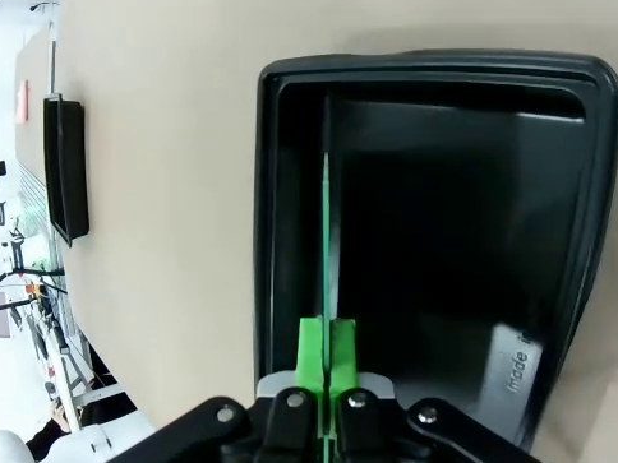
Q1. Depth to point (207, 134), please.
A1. Point (207, 134) sits about 11.1 in away.

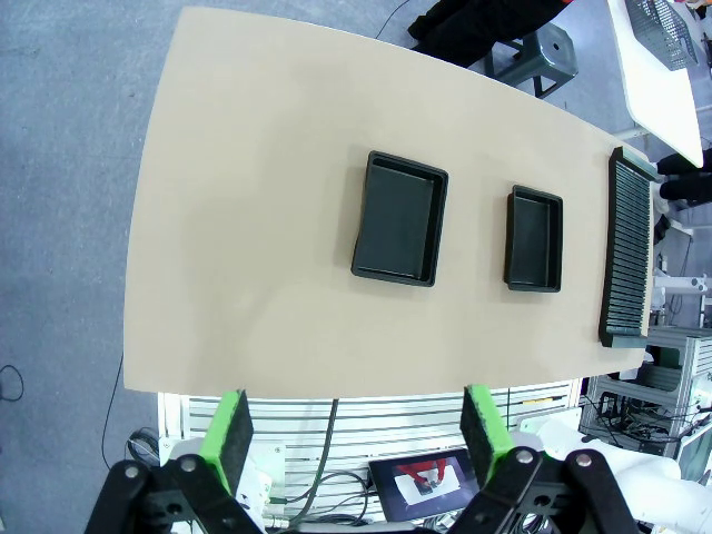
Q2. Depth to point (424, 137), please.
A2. Point (424, 137) sits about 25.3 in away.

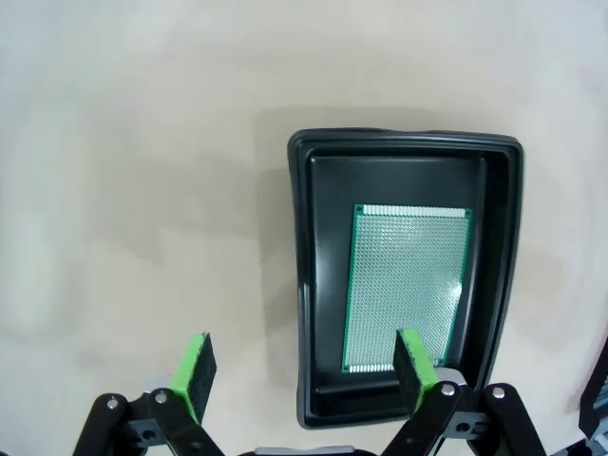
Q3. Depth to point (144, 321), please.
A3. Point (144, 321) sits about 8.5 in away.

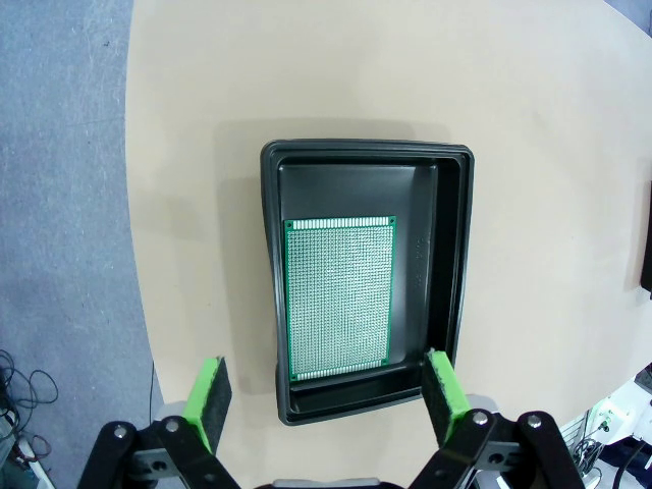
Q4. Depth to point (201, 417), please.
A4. Point (201, 417) sits about 4.0 in away.

